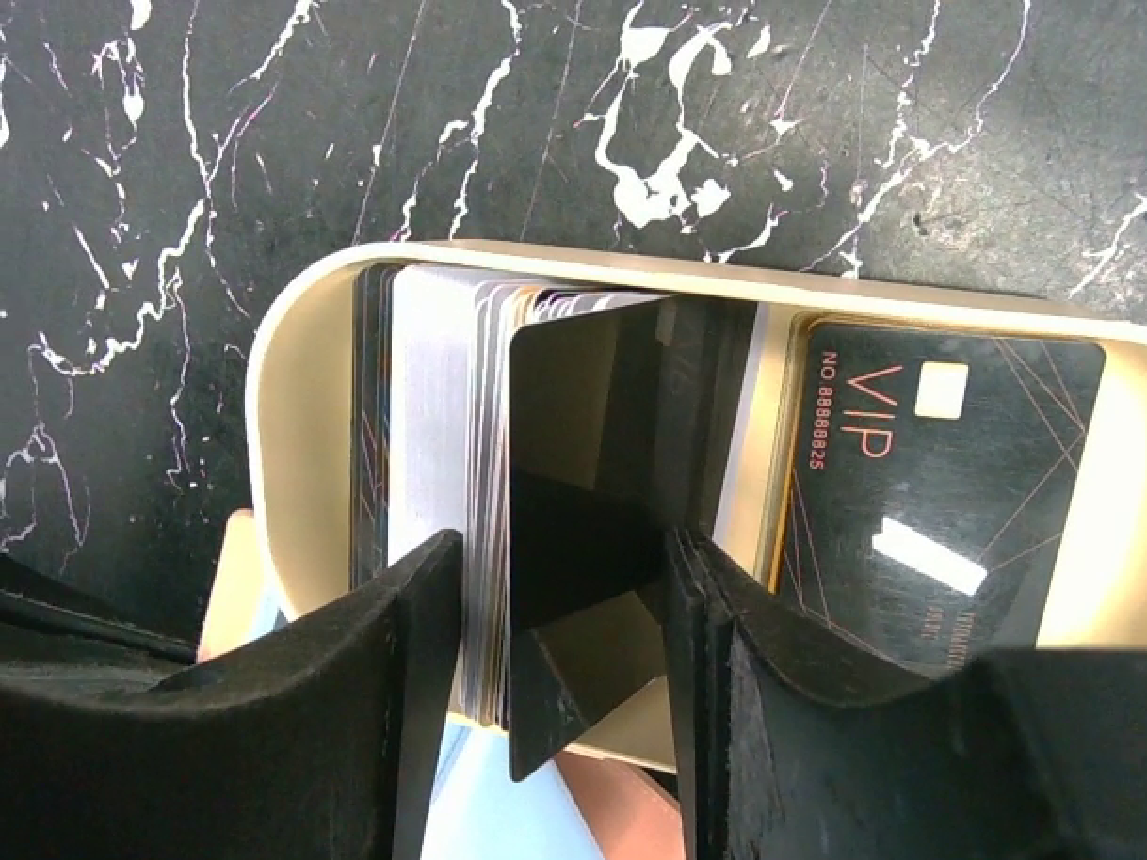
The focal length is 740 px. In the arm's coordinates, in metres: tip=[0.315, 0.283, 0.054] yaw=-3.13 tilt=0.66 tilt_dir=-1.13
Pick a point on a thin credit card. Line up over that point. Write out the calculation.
Thin credit card: at (938, 443)
Spot straight below the gripper: (563, 542)
Gap right in the image ≈ 0.071 m
Gap up in the image ≈ 0.019 m
Image right, in the arm's axes = (cos(yaw), sin(yaw)) = (cos(-3.13), sin(-3.13)) = (-1.000, -0.012)
Image up, in the arm's axes = (-sin(yaw), cos(yaw)) = (0.012, -1.000)
Move = gap right * image right + gap up * image up = 0.071 * (-1.000, -0.012) + 0.019 * (0.012, -1.000) = (-0.071, -0.020) m
New position = tip + move = (0.315, 0.283) + (-0.071, -0.020) = (0.244, 0.263) m
Distance to move = sqrt((-0.071)^2 + (-0.020)^2) = 0.074 m
Lined up before moving (within 0.02 m)? 0.074 >= 0.02, so no
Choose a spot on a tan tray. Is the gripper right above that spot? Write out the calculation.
Tan tray: at (1127, 584)
Spot straight below the gripper: (563, 542)
Gap right in the image ≈ 0.112 m
Gap up in the image ≈ -0.009 m
Image right, in the arm's axes = (cos(yaw), sin(yaw)) = (cos(-3.13), sin(-3.13)) = (-1.000, -0.012)
Image up, in the arm's axes = (-sin(yaw), cos(yaw)) = (0.012, -1.000)
Move = gap right * image right + gap up * image up = 0.112 * (-1.000, -0.012) + (-0.009) * (0.012, -1.000) = (-0.112, 0.008) m
New position = tip + move = (0.315, 0.283) + (-0.112, 0.008) = (0.203, 0.291) m
Distance to move = sqrt((-0.112)^2 + 0.008^2) = 0.112 m
Lined up (within 0.02 m)? 0.112 >= 0.02, so no
